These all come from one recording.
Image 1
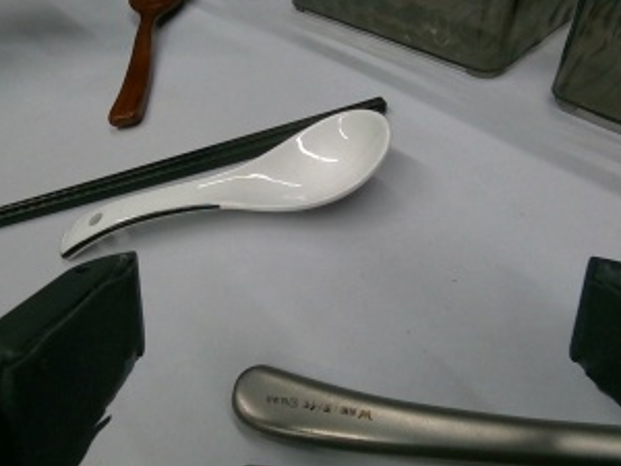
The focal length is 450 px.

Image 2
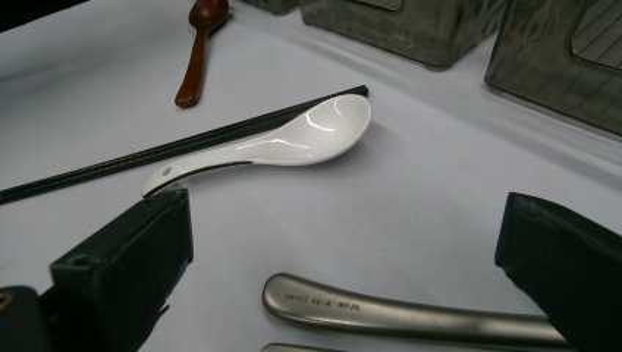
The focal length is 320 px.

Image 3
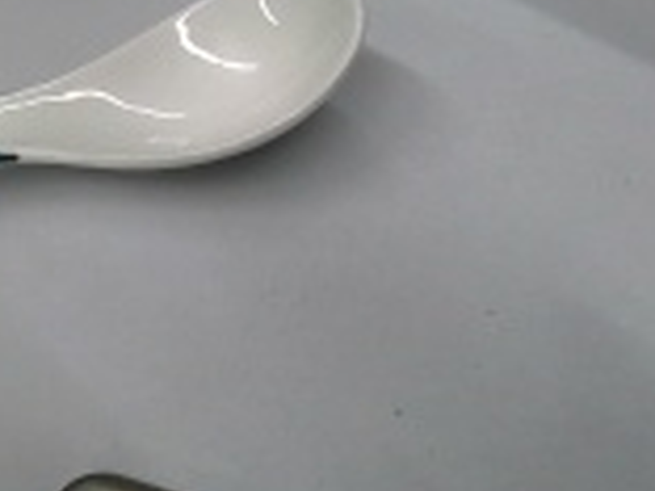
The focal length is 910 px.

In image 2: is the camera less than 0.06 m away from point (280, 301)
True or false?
False
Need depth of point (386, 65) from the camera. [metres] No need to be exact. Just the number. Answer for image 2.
0.22
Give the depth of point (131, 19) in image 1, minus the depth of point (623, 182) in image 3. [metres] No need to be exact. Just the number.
0.14
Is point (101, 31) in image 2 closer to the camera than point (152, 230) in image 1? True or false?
False
